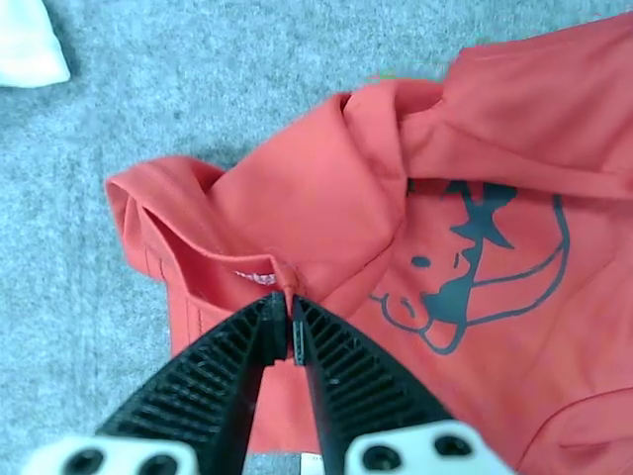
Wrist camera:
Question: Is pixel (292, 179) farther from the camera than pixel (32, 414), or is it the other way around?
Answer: pixel (32, 414)

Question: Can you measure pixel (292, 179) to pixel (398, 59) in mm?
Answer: 98 millimetres

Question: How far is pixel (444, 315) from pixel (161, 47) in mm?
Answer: 196 millimetres

